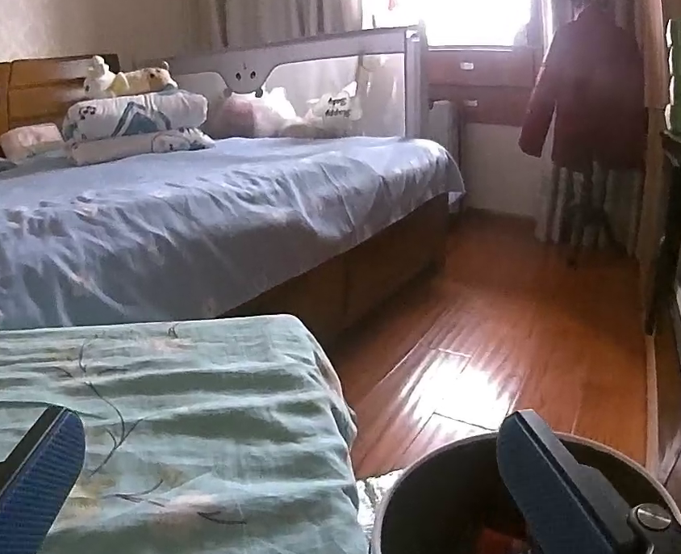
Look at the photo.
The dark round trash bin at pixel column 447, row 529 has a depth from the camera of 30.5 cm.
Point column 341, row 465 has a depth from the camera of 27.2 cm.
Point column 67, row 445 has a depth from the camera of 9.2 cm.
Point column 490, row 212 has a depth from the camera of 245.7 cm.
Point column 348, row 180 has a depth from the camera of 118.8 cm.
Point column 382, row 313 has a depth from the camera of 148.1 cm.
